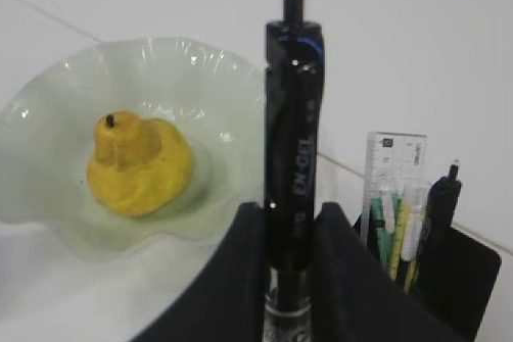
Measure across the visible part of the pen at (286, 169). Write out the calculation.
True size ≈ 1.1 cm
Edge pixels: (265, 169), (315, 169)
Size in the image = 315 - 265 = 50 px
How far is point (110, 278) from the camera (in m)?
0.348
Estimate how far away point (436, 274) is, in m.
0.283
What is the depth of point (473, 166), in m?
0.446
